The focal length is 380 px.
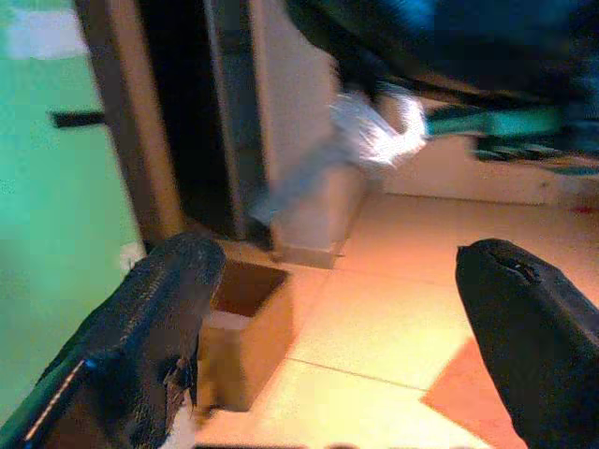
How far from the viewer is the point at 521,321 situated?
0.241 ft

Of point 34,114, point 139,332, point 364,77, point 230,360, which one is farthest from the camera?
point 230,360

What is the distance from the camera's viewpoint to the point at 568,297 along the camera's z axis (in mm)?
69

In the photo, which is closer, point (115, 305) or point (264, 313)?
point (115, 305)

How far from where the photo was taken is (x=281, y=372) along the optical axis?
1.03m

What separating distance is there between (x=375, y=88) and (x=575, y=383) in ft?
0.27

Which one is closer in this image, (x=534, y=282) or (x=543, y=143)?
(x=534, y=282)

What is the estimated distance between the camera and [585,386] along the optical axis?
61mm

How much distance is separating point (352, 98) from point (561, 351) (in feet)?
0.26

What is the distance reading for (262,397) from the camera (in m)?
0.96

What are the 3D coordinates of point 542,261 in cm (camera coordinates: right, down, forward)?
(5.0, 0.8, 8.0)

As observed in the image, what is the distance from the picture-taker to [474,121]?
111 millimetres

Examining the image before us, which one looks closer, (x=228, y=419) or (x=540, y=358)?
(x=540, y=358)

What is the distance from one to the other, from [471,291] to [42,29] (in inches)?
18.87

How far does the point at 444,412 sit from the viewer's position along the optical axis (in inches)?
35.57

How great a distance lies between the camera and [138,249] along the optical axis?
538mm

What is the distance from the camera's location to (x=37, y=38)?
384 millimetres

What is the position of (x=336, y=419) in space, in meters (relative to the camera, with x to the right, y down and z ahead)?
(0.078, 0.461, 0.903)

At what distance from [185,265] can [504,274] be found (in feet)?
0.22

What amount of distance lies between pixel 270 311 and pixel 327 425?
0.979ft

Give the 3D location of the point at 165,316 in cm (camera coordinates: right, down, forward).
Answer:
(-2.5, 1.6, 6.8)

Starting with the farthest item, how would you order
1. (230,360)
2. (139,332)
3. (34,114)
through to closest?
1. (230,360)
2. (34,114)
3. (139,332)

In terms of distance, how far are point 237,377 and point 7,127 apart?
711 mm
